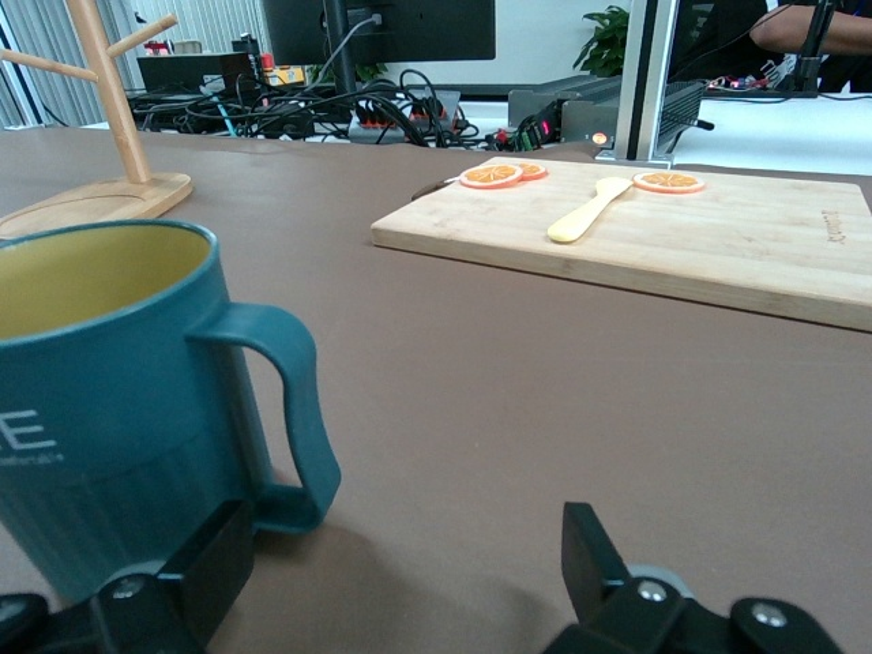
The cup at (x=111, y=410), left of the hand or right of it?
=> For the cup at (x=111, y=410), it's left.
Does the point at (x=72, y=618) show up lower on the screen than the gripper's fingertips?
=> Yes.
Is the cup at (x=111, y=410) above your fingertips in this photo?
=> Yes.
